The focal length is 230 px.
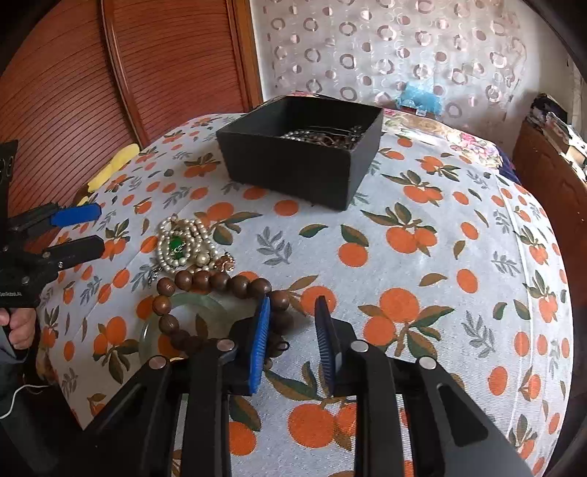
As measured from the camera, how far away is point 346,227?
17.1 cm

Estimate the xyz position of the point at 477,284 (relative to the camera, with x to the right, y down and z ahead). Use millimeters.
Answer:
(140, 28, 127)

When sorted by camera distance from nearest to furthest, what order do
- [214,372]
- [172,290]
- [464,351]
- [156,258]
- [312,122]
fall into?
[214,372]
[464,351]
[172,290]
[156,258]
[312,122]

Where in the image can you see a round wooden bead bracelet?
(205, 293)

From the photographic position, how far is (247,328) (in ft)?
0.289

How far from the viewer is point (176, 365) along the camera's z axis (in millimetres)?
68

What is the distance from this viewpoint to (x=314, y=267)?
15.1cm

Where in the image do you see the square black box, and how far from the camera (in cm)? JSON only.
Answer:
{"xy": [294, 168], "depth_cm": 17.1}

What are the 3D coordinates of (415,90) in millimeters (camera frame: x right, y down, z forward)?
(1005, -1284, 1305)

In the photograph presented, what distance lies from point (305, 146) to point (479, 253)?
0.549ft

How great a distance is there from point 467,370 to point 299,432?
0.352 feet

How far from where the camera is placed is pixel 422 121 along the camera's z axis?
94.5 cm

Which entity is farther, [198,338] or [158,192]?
[158,192]

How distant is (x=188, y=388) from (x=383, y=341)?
0.343 ft

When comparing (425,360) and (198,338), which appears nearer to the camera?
(425,360)

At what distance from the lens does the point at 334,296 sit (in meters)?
0.137

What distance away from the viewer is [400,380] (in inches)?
2.44

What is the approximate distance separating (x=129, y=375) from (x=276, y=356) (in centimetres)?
10.7

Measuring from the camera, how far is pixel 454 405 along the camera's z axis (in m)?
0.043
